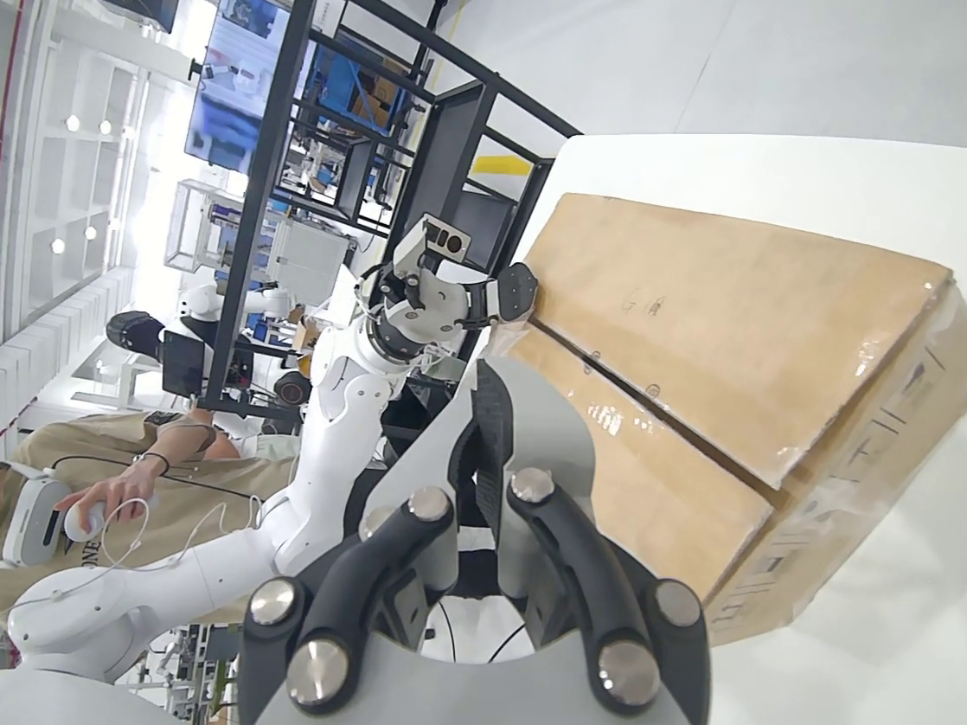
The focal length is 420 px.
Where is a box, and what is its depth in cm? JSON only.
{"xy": [761, 386], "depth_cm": 21.5}
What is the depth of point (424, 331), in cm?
40.1
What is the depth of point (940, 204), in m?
0.276
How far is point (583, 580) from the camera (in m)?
0.069
